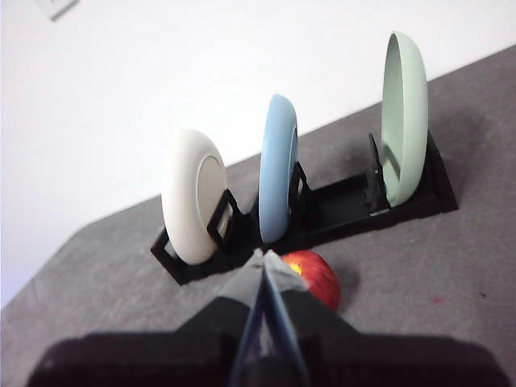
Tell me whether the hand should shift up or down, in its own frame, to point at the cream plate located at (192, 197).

down

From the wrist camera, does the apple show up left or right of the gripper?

right

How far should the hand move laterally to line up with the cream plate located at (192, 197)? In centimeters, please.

left by 9.1 cm

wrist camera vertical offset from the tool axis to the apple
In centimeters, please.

down by 12.7 cm

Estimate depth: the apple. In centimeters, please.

roughly 34.2 cm

